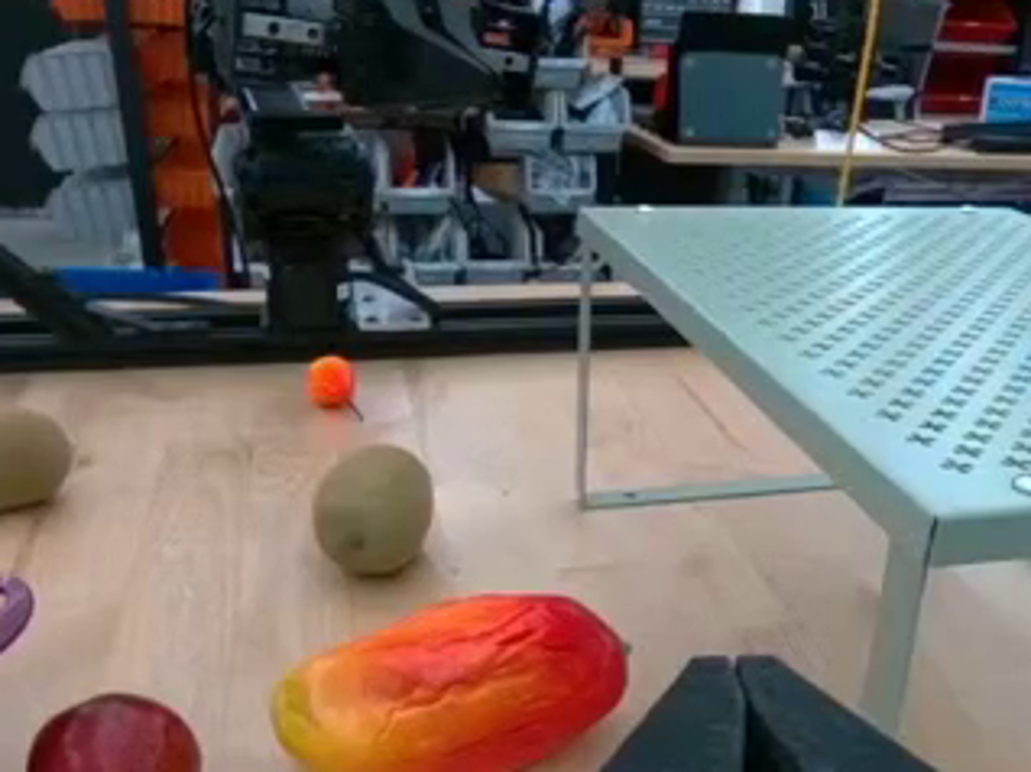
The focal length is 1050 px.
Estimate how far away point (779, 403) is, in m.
0.288
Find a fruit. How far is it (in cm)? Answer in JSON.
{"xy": [462, 692], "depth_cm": 34.1}
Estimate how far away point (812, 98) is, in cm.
306.7
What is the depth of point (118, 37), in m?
2.424
